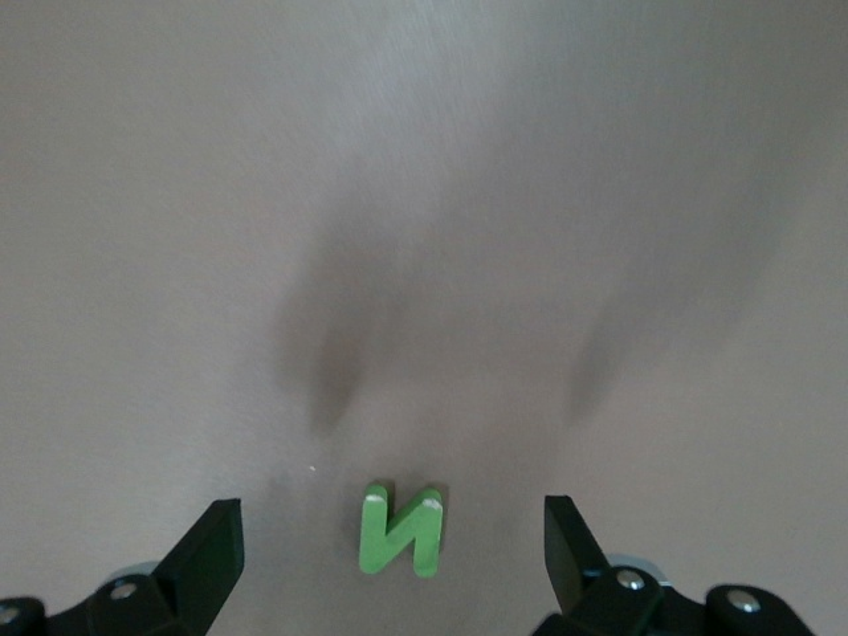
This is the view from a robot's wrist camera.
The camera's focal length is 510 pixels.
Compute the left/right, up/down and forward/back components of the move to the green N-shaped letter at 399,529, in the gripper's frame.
right by 1mm, then down by 22mm, then forward by 26mm
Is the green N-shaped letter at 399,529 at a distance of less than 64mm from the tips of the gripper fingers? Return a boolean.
true
